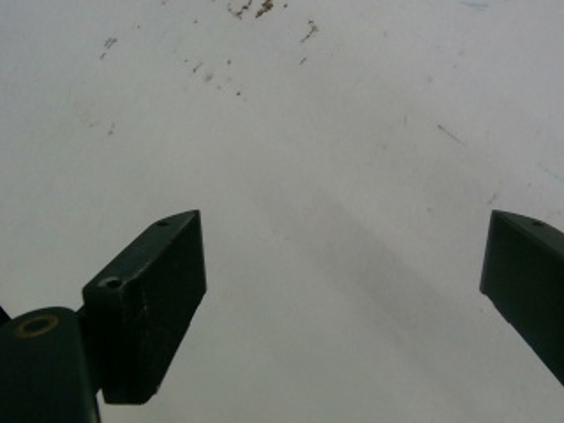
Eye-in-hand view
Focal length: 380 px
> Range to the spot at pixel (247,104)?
~22.0 cm
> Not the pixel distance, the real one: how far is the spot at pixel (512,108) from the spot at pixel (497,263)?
~13.0 cm
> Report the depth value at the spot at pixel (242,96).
~22.2 cm
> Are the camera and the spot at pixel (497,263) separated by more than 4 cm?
yes
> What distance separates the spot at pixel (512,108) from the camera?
~18.5 cm
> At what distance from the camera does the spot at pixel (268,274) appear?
~20.1 cm
